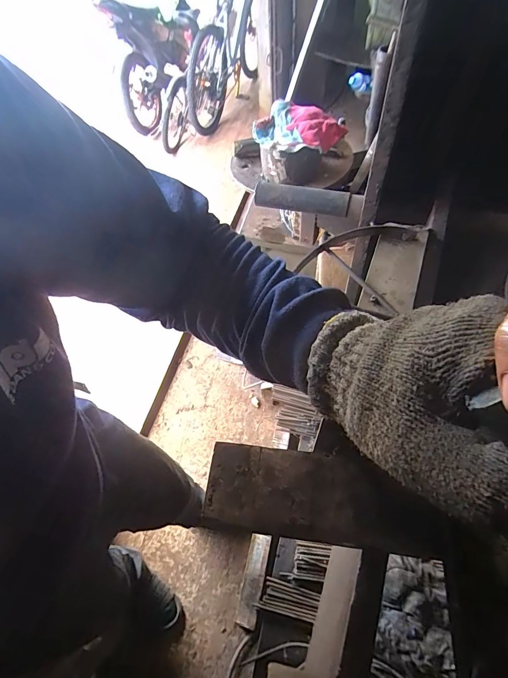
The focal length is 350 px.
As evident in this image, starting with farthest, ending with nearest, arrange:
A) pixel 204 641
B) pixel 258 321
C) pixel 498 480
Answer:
pixel 204 641 → pixel 258 321 → pixel 498 480

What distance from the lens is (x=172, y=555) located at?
107.4cm

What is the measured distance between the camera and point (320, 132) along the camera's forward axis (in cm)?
58.9

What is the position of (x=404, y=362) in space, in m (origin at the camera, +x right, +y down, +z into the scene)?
(0.065, 0.010, 0.150)

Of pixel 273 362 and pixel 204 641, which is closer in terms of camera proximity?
pixel 273 362

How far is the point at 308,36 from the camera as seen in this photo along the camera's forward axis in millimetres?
2027

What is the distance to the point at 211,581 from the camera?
1.034 m

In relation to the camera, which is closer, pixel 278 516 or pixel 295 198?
pixel 278 516

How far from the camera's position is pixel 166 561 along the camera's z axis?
1.067 meters

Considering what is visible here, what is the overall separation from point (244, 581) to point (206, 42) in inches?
110.98

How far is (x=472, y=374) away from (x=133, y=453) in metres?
0.574

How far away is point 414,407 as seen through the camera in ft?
0.467

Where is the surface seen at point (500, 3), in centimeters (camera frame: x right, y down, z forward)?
(26.5, -36.0, 37.3)

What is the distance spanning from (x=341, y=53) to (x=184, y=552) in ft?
7.774

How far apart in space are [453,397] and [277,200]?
1.447 ft

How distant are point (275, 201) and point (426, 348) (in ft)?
1.392

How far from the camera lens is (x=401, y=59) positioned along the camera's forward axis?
0.300 m

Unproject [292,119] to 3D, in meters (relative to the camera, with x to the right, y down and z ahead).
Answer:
(0.067, -0.381, 0.604)

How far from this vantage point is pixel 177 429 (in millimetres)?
1307

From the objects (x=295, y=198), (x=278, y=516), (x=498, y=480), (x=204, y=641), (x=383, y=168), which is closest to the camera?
(x=498, y=480)

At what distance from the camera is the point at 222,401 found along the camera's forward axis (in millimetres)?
1359

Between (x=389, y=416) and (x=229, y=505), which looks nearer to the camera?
(x=389, y=416)

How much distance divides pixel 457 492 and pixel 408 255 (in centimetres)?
29.3
